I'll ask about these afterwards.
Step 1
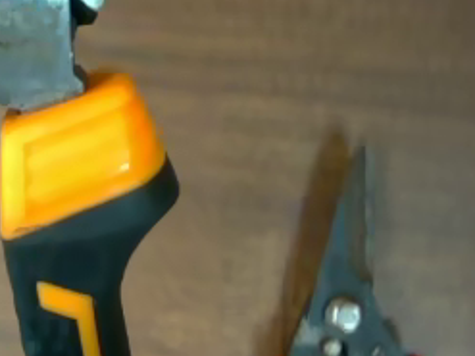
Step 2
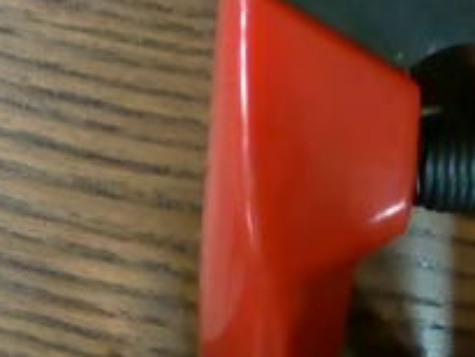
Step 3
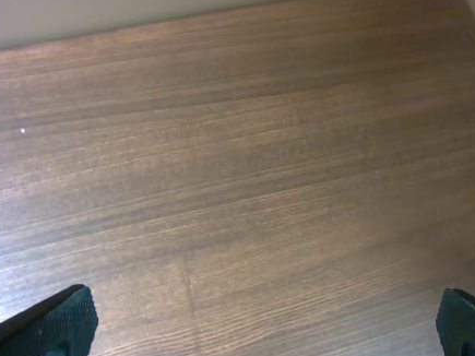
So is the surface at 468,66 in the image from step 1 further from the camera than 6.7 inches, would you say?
yes
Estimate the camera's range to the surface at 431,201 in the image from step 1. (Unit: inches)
Roughly 9.6 inches from the viewpoint.
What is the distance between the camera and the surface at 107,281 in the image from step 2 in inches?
3.6 inches from the camera.
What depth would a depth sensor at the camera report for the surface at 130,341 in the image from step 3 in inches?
It's roughly 13.6 inches from the lens.
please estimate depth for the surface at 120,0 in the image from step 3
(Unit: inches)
It's roughly 16.1 inches from the lens.
